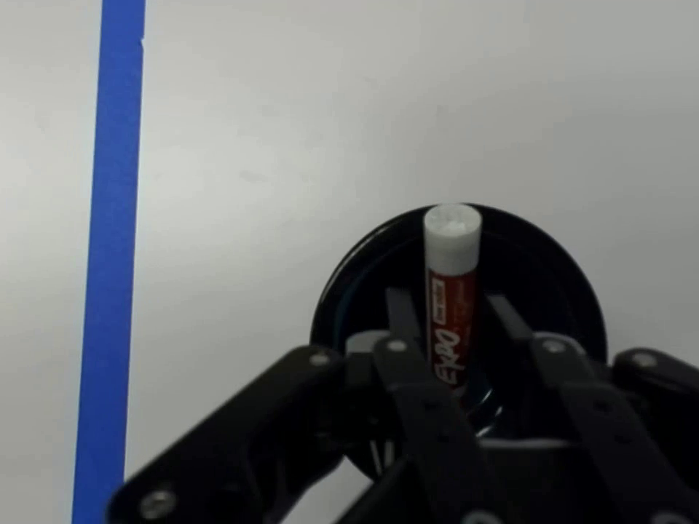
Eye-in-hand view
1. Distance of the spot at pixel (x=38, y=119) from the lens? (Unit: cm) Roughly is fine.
28
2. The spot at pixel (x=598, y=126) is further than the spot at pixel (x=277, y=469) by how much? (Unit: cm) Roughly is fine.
19
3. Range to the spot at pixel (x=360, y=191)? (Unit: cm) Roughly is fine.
28
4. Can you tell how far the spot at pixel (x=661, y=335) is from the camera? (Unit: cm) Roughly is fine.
28
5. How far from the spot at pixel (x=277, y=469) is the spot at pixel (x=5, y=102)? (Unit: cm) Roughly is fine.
28
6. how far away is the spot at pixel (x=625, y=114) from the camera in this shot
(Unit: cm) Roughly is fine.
29
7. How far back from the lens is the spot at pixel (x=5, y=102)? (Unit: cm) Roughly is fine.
29
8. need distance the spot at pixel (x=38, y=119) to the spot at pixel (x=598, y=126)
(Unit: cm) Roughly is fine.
30
